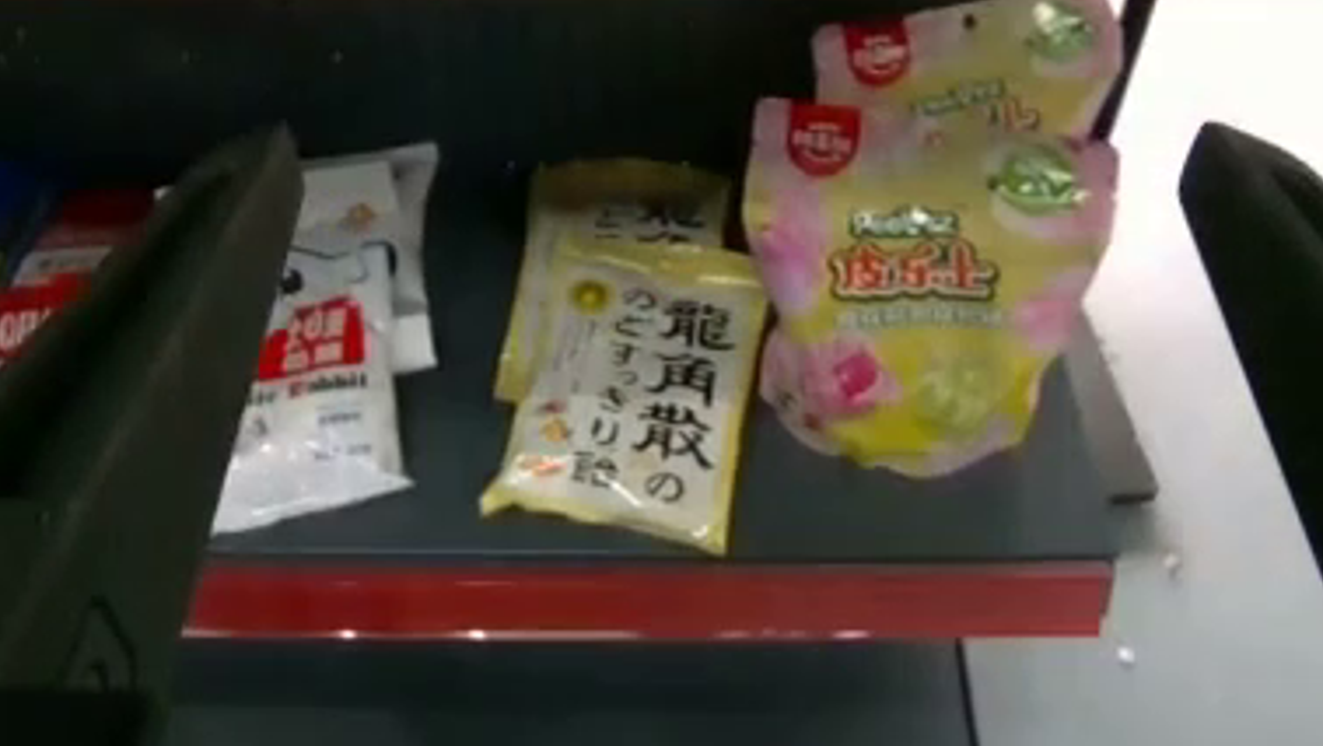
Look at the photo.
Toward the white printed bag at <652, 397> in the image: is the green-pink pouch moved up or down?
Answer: Down.
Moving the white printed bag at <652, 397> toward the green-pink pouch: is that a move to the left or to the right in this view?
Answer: Right.
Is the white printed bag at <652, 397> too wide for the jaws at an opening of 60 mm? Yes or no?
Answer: Yes.
